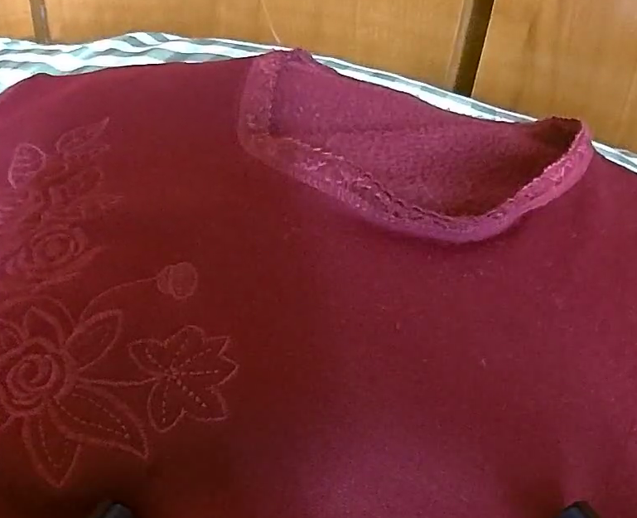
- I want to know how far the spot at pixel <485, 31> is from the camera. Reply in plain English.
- Maybe 315 mm.
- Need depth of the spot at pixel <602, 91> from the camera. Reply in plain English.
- About 306 mm.
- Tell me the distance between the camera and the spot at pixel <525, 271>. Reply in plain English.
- The depth is 155 mm.
